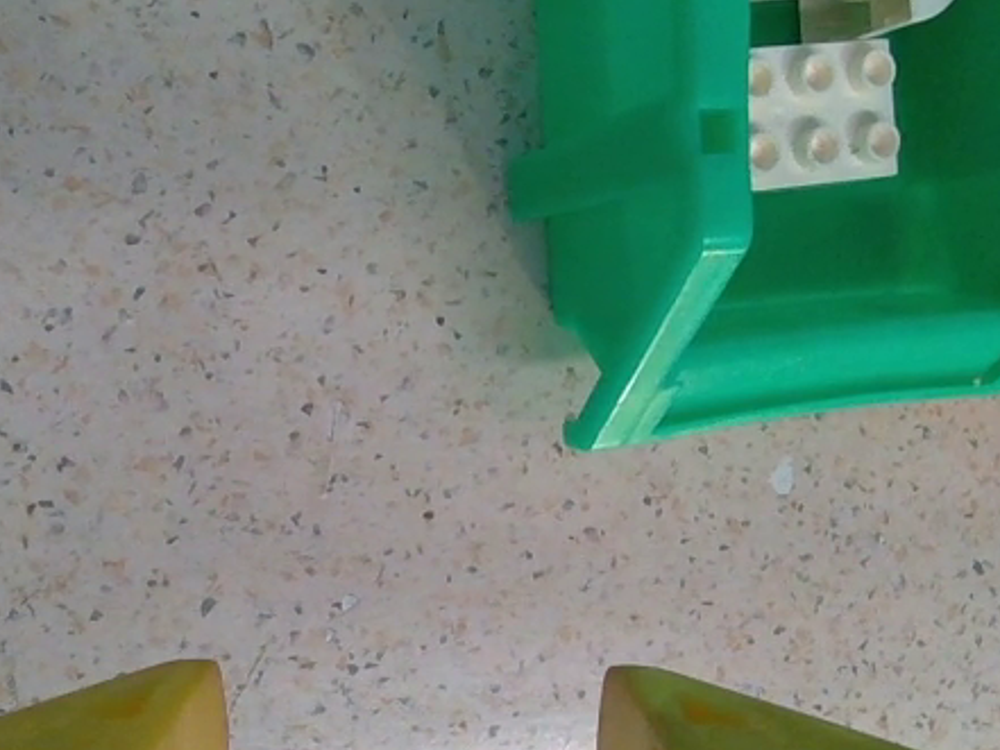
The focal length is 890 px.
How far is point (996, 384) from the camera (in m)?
0.203
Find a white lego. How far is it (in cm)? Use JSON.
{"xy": [819, 96], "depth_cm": 19.9}
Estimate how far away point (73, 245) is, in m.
0.184
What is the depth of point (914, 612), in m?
0.246
